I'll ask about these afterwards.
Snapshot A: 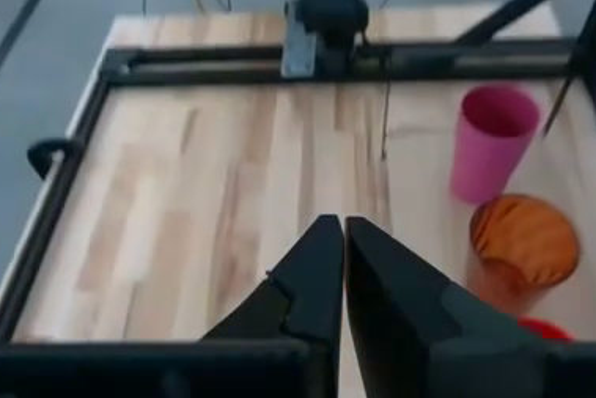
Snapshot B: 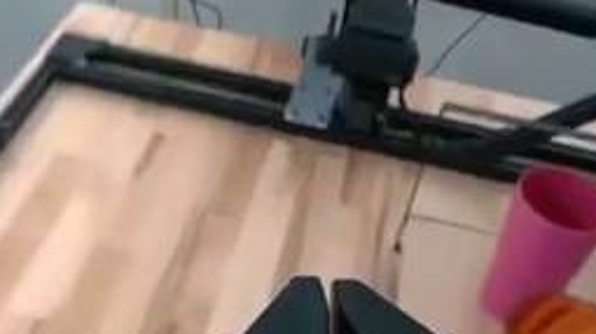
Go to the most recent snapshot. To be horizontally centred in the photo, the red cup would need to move left.
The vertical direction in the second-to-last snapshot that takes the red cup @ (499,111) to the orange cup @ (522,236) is down.
